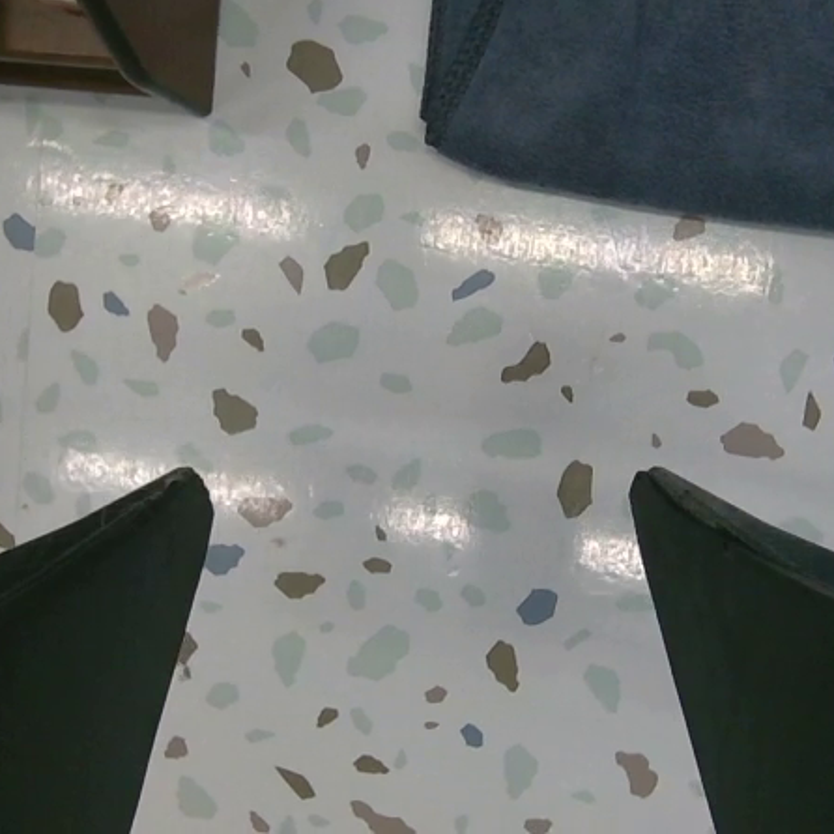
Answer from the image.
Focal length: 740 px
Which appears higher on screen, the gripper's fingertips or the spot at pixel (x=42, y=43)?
the spot at pixel (x=42, y=43)
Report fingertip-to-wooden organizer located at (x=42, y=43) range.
about 7 inches
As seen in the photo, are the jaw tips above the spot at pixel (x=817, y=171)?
no
